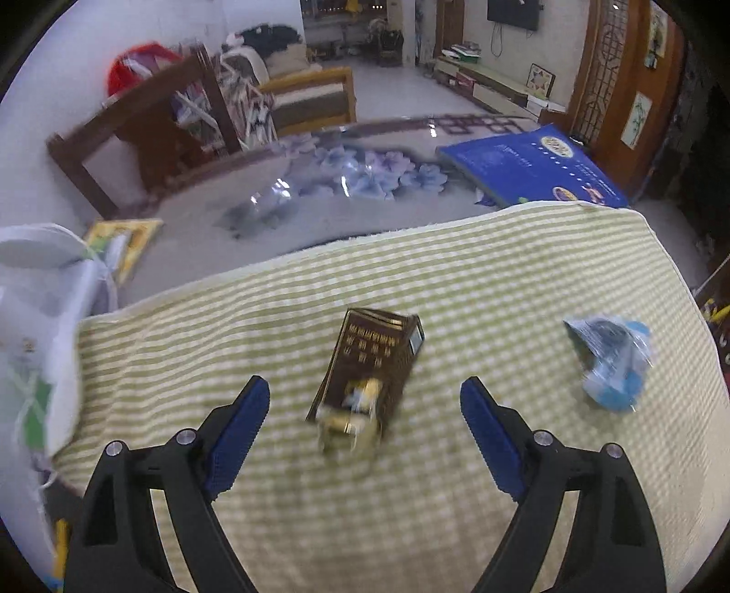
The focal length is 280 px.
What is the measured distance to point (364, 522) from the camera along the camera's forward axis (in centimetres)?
12.8

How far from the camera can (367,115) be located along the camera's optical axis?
1.97 m

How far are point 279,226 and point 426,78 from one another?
152.97 inches

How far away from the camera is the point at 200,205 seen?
28.6cm

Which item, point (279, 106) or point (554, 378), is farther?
point (279, 106)

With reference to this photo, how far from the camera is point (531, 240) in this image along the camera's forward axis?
218 millimetres

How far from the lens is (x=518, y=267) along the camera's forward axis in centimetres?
20.8

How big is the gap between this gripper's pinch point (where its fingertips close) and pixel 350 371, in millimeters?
25

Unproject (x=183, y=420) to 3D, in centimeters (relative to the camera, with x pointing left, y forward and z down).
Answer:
(12.6, 15.2, 7.8)

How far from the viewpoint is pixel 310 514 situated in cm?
13.1

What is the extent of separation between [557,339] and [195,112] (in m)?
0.87

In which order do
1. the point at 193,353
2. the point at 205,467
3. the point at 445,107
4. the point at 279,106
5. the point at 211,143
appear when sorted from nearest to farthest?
1. the point at 205,467
2. the point at 193,353
3. the point at 211,143
4. the point at 279,106
5. the point at 445,107

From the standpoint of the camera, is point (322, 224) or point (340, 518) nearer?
point (340, 518)

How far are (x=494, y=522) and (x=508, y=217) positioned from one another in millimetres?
251

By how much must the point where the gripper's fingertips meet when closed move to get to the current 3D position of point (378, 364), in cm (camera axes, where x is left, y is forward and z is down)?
(-0.8, 2.1, -0.3)

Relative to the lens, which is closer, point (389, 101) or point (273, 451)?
point (273, 451)

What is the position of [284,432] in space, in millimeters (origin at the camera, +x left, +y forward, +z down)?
(50, 157, 77)

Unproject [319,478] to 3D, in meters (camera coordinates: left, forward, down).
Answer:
(0.027, 0.142, 0.101)

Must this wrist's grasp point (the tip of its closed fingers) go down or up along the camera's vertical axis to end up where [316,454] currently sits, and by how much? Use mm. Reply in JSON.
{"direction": "down", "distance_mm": 53}

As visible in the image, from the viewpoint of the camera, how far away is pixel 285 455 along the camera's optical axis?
5.88 inches

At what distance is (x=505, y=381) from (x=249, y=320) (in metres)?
0.18

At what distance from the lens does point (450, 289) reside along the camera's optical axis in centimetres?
20.2

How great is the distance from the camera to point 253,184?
294 mm

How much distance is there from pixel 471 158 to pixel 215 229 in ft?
0.99

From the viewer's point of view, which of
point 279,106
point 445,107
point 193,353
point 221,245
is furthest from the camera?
point 445,107

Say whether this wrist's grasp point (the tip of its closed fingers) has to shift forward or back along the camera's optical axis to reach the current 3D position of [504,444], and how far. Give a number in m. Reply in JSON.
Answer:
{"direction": "back", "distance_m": 0.058}

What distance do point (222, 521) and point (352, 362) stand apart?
0.458 feet
